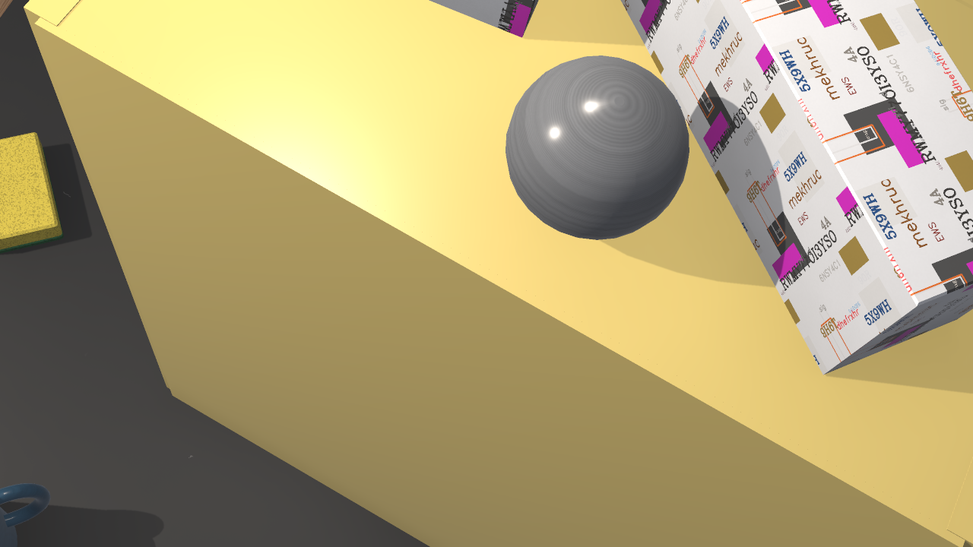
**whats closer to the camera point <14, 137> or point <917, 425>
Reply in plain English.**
Point <917, 425> sits closer.

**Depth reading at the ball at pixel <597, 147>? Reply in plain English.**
It's 390 mm away.

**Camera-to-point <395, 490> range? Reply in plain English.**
795 mm, roughly.

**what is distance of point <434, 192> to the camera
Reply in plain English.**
The camera is 444 mm from point <434, 192>.

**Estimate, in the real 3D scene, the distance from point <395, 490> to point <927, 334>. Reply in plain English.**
About 434 mm.

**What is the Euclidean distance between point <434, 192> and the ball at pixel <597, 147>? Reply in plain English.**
Roughly 80 mm.

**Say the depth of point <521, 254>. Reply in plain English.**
The camera is 439 mm from point <521, 254>.

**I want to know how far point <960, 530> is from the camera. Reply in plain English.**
About 422 mm from the camera.

